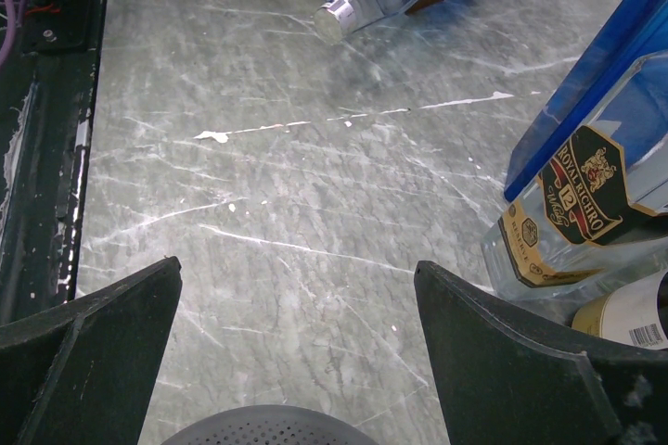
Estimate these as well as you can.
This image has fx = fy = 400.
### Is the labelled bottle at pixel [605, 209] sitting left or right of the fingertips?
Right

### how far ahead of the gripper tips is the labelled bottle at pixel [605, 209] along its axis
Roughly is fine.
2 in

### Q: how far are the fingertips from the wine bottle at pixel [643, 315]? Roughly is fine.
8 in

